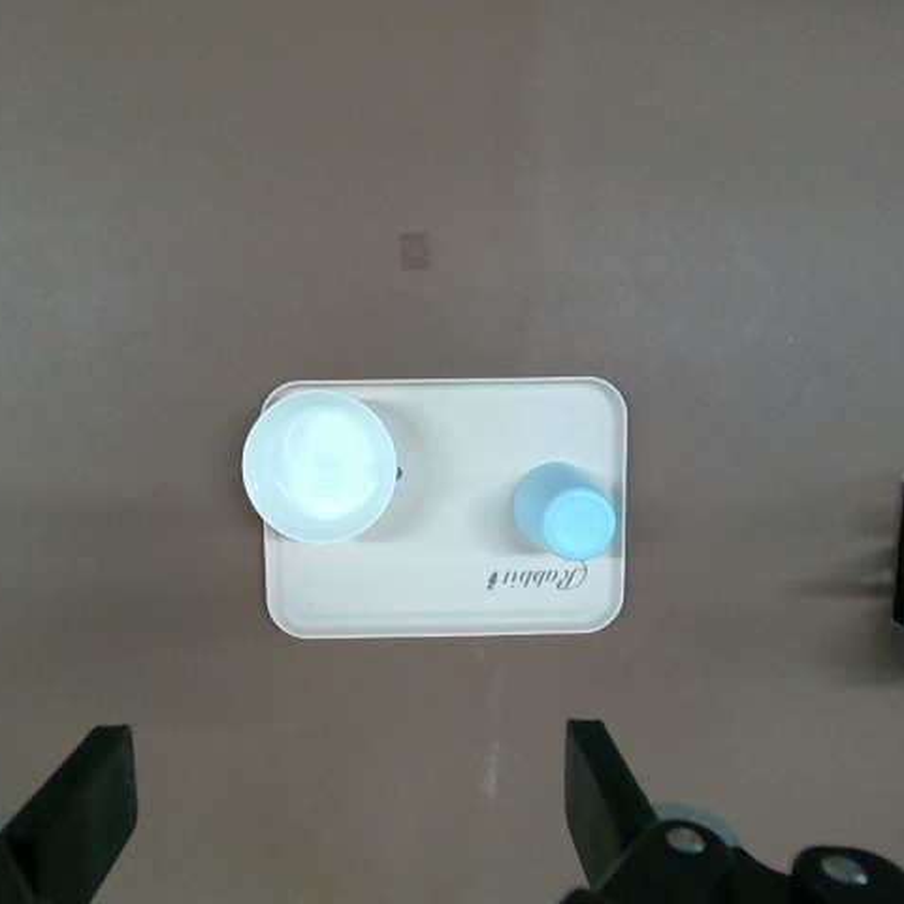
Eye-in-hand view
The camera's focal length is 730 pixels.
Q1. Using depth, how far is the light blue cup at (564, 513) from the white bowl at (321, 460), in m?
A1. It comes to 0.201 m.

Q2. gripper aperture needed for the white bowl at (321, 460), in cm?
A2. Somewhere near 12.0 cm.

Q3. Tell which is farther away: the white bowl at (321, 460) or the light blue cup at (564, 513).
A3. Farther: the white bowl

